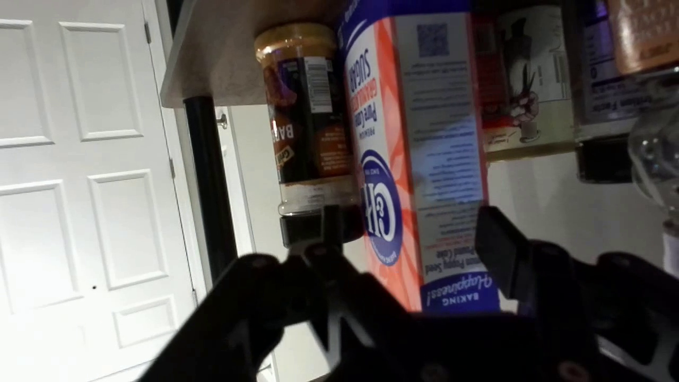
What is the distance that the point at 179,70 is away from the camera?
11.52 inches

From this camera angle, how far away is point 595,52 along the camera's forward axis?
185 mm

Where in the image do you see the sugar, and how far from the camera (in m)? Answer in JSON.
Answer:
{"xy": [418, 154], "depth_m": 0.173}

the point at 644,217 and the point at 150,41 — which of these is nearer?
the point at 644,217

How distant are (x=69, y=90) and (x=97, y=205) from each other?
0.588 m

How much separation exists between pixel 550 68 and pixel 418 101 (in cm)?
14.4

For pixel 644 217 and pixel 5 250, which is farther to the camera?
pixel 5 250

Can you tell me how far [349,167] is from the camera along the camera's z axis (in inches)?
9.57

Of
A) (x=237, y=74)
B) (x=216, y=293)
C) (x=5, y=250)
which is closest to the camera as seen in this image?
(x=216, y=293)

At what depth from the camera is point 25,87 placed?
186.2 cm

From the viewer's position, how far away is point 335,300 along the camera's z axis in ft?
0.322

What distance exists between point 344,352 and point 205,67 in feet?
0.839

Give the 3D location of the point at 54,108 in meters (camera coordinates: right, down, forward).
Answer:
(-1.413, -0.411, 1.918)

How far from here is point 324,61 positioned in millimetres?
238

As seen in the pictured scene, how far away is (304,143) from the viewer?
239 millimetres

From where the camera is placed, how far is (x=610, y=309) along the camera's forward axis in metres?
0.115

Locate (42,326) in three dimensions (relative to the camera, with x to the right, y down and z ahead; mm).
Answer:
(-1443, 647, 1876)

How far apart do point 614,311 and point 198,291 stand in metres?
2.362
